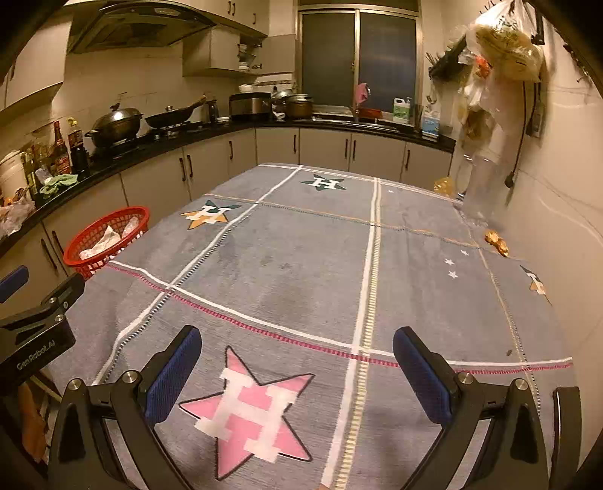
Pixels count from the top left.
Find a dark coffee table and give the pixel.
Can't see any dark coffee table.
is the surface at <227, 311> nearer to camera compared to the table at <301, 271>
Yes.
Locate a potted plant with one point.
Not in this picture.
